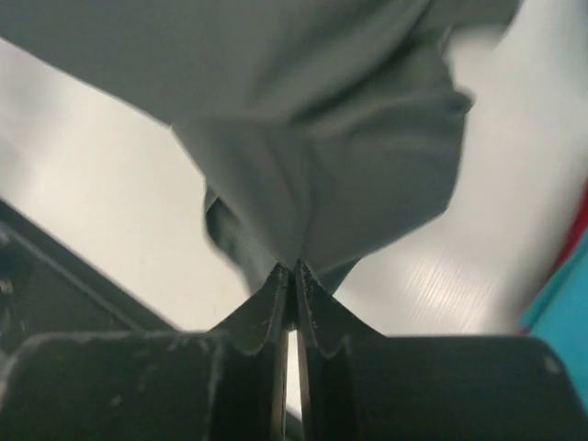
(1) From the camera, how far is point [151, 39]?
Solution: From where the picture was taken, point [151, 39] is about 14.8 inches away.
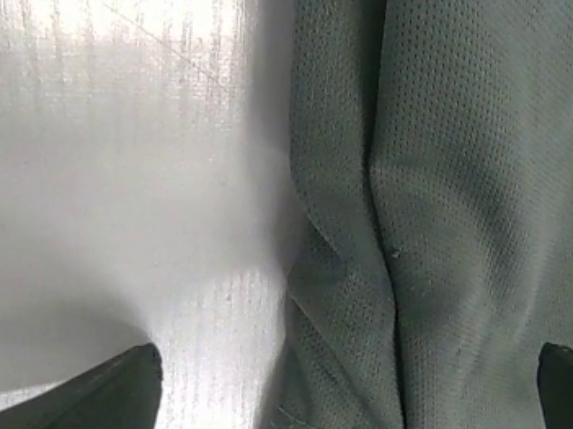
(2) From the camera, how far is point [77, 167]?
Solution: From where the picture was taken, point [77, 167] is about 5.2 inches away.
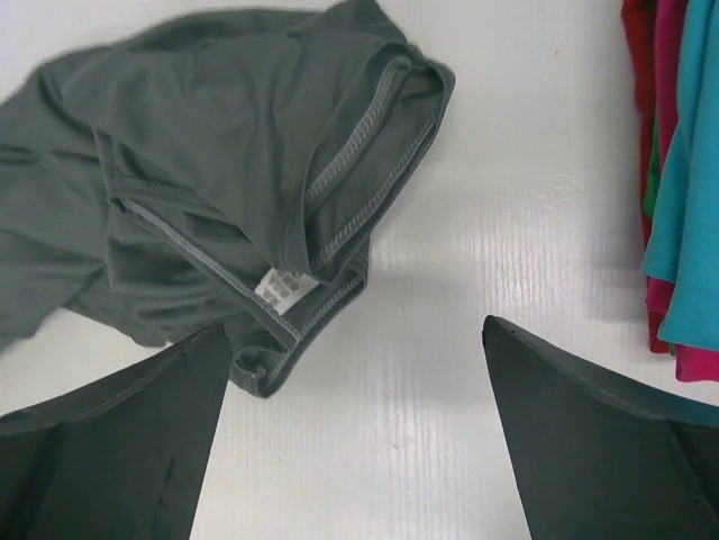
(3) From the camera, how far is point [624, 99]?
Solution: From where the picture was taken, point [624, 99] is about 9.4 inches away.
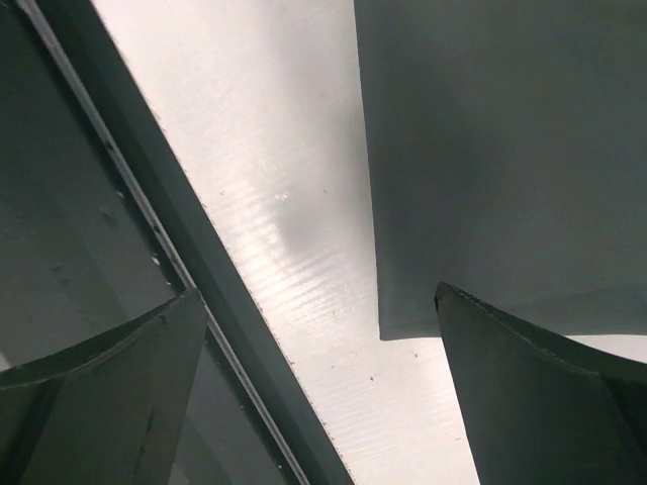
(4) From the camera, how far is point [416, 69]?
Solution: From where the picture was taken, point [416, 69] is about 7.1 inches away.
